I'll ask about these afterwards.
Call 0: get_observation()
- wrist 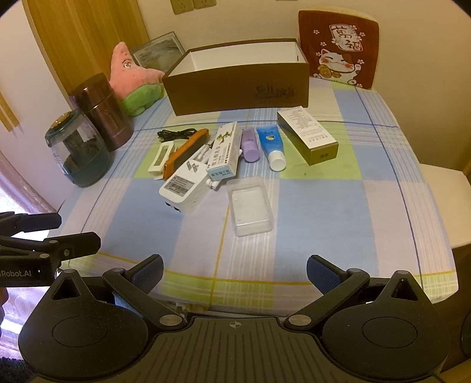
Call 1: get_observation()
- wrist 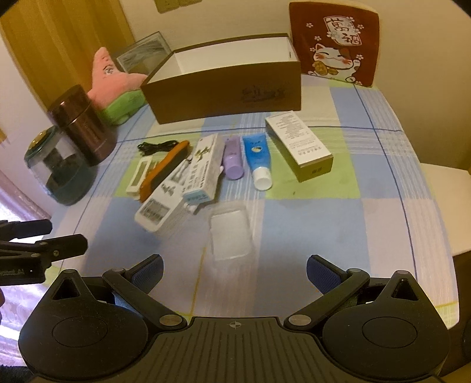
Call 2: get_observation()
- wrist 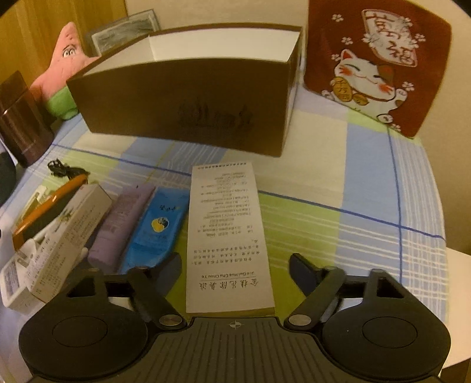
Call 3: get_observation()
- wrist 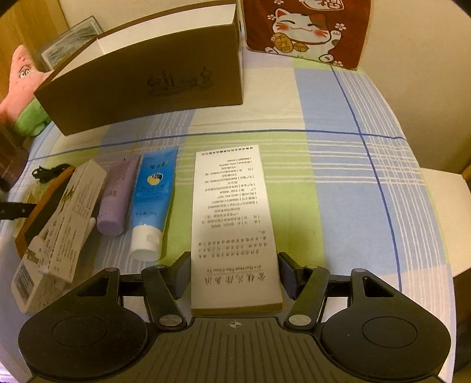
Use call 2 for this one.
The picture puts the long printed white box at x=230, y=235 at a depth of 16 cm.
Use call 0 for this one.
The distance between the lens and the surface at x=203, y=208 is 35 cm.
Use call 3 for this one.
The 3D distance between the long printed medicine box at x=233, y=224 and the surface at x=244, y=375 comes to 11 cm.
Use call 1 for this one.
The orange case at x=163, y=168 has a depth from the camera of 36 cm.
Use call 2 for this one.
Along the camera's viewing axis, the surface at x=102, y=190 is 19 cm out.
